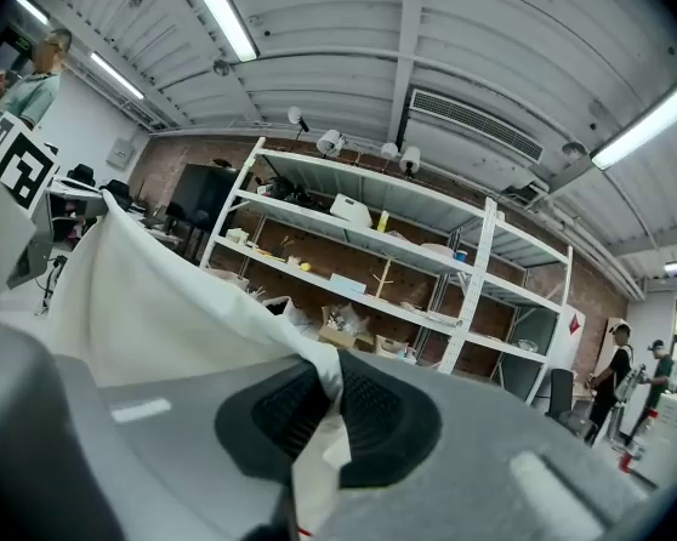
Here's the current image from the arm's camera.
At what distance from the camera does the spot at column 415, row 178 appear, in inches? Maybe 69.6 in.
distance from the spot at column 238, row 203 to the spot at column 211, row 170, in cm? 68.8 cm
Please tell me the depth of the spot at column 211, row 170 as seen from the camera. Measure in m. Its depth is about 1.586 m.
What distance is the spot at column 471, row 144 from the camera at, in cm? Estimated at 116.4 cm.
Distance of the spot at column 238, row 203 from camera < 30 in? No.
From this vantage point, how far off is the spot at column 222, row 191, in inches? Estimated at 60.7 in.
